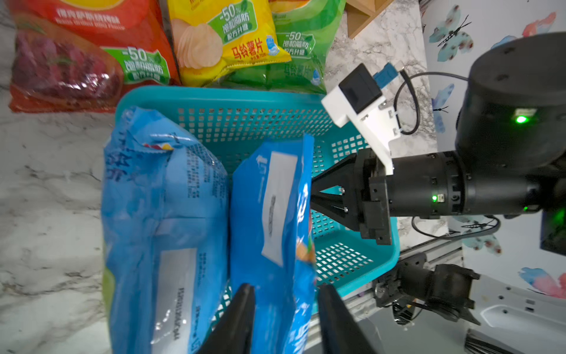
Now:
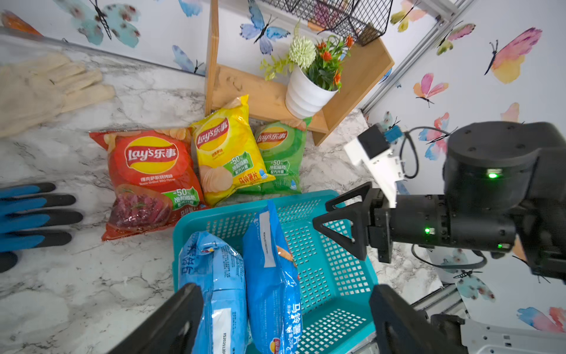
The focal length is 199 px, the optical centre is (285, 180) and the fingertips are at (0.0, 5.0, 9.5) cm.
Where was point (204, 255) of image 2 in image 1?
[151, 154]
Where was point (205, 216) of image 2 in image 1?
[172, 98]
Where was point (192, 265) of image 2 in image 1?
[126, 168]
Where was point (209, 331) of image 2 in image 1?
[150, 280]
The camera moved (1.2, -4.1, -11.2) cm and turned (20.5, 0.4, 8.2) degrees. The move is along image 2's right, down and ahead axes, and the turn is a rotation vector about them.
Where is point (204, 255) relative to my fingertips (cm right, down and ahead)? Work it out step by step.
In image 1: (151, 154)
Lens distortion: small
Corrected for the turn = (151, 154) rotated by (-20.5, -0.4, -8.2) degrees = (147, 247)
Disparity in x = 147 - 204 = -57 px
Pixels from centre = 147 - 285 = -138 px
Depth = (focal length * move right - pixels from centre * move ahead) / disparity = (199 * 1.2 - (-138) * (-11.2)) / (-57) = (238.8 - 1545.6) / (-57) = -1306.8 / (-57) = 22.9 cm
Right of the camera: about -9.4 cm
Down from the camera: about 8.1 cm
From the fingertips = (right, down, depth) - fingertips = (-9.4, 8.1, 22.9) - (0.0, 5.0, 9.5) = (-9.4, 3.1, 13.4) cm
Is that point where the fingertips would close? no
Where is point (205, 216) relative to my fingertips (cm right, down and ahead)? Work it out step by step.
In image 1: (172, 98)
Lens distortion: small
Corrected for the turn = (172, 98) rotated by (-20.5, -0.4, -8.2) degrees = (172, 189)
Disparity in x = 172 - 205 = -33 px
Pixels from centre = 172 - 285 = -113 px
Depth = (focal length * move right - pixels from centre * move ahead) / disparity = (199 * 1.2 - (-113) * (-11.2)) / (-33) = (238.8 - 1265.6) / (-33) = -1026.8 / (-33) = 31.1 cm
Right of the camera: about -12.6 cm
Down from the camera: about 5.3 cm
From the fingertips = (right, down, depth) - fingertips = (-12.6, 5.3, 31.1) - (0.0, 5.0, 9.5) = (-12.6, 0.3, 21.6) cm
Is that point where the fingertips would close? no
